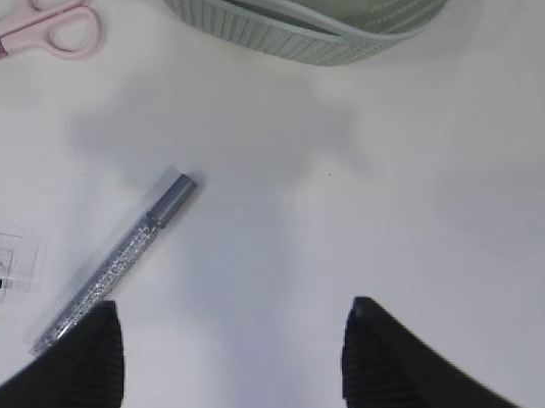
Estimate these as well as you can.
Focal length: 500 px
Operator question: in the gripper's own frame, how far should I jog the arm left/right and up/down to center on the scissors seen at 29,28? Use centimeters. The gripper should go 10.9cm to the left and 4.9cm up.
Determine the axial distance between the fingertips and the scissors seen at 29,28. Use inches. The scissors seen at 29,28: 8.0in.
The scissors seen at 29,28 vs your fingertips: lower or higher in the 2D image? The scissors seen at 29,28 is higher in the 2D image.
